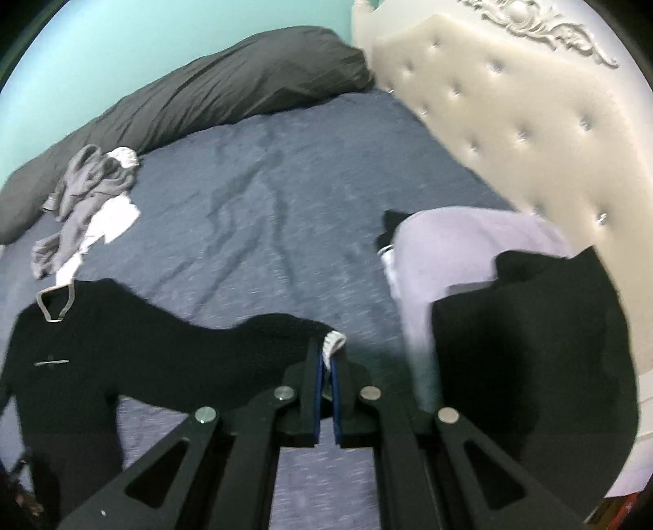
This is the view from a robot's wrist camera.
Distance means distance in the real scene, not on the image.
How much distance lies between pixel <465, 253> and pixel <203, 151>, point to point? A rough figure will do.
about 65 cm
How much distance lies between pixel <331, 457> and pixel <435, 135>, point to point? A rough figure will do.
about 70 cm
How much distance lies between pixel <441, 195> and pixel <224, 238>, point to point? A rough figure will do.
about 39 cm
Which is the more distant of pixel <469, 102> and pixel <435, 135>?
pixel <435, 135>
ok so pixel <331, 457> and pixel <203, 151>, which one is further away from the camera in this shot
pixel <203, 151>
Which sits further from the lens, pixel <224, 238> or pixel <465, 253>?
pixel <224, 238>
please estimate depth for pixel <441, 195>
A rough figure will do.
about 41 cm
